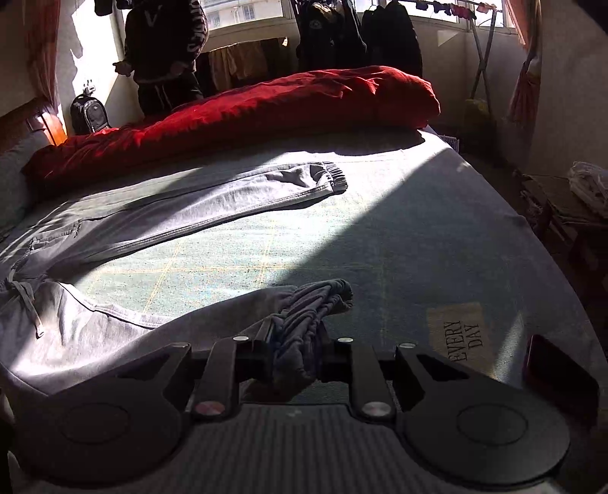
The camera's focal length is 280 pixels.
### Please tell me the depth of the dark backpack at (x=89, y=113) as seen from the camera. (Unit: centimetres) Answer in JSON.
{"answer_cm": 137.1}

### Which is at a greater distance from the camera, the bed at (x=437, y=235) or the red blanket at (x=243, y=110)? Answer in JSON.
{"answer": "red blanket"}

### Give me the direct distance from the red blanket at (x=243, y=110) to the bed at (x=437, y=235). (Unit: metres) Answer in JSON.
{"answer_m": 0.644}

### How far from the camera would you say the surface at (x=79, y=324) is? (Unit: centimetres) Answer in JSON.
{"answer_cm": 33.7}

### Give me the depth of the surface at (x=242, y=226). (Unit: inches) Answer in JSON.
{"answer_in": 18.0}

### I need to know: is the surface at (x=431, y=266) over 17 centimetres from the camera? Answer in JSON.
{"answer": true}

